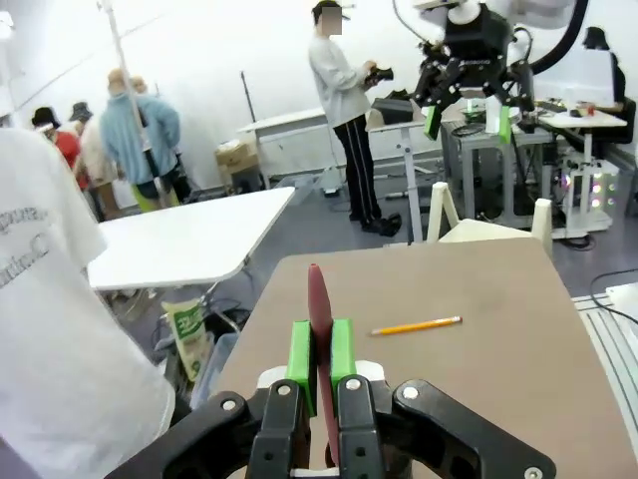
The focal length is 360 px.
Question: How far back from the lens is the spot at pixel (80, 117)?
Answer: It's about 2.75 m away.

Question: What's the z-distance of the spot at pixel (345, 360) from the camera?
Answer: Its depth is about 0.12 m.

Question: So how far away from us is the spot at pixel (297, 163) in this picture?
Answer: Roughly 4.29 m.

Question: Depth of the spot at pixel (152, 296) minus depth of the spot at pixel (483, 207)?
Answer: By about 0.51 m.

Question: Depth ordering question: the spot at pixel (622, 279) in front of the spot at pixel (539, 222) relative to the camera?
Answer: no

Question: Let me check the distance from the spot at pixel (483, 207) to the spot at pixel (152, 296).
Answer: It comes to 2.64 m.

